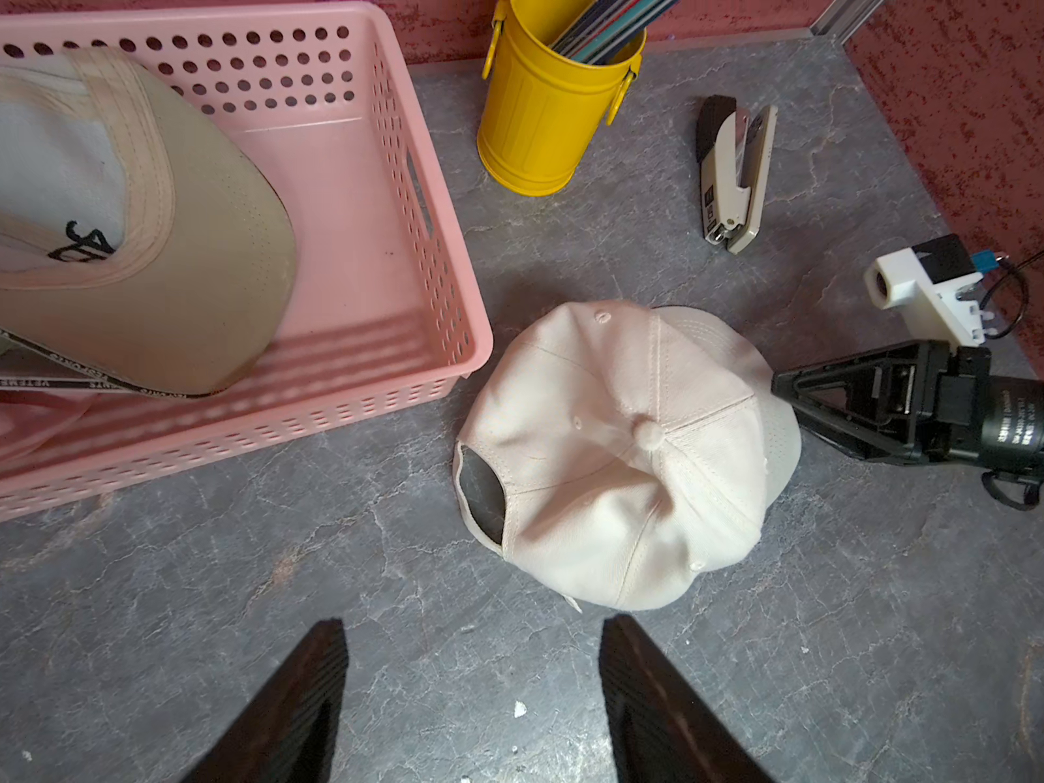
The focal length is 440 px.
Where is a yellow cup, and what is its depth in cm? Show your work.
Location: (550, 96)
Endpoints: (490, 85), (618, 108)
Size in pixels = sqrt((618 - 490)**2 + (108 - 85)**2) = 130 px
True size ~ 9.5 cm
Depth = focal length * true size / size in pixels = 440 * 9.5 / 130 = 32.2 cm
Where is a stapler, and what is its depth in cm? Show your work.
Location: (733, 142)
Endpoints: (718, 244), (738, 108)
Size in pixels = sqrt((738 - 718)**2 + (244 - 108)**2) = 137 px
True size ~ 13.5 cm
Depth = focal length * true size / size in pixels = 440 * 13.5 / 137 = 43.4 cm
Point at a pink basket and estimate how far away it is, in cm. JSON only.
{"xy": [297, 74], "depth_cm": 32.0}
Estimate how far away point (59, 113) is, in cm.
25.3
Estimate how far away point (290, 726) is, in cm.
6.8
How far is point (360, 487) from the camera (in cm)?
29.5
